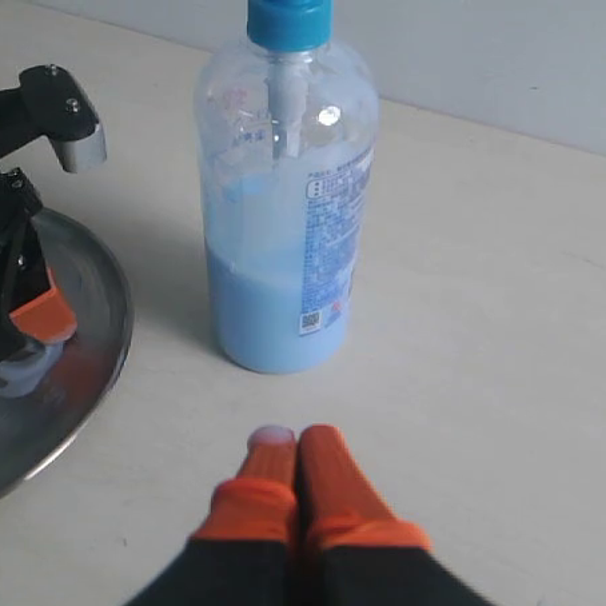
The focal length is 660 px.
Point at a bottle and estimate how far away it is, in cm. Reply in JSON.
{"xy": [286, 106], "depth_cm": 26.8}
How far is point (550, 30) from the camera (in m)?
0.485
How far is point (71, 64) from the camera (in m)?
0.600
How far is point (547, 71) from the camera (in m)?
0.506
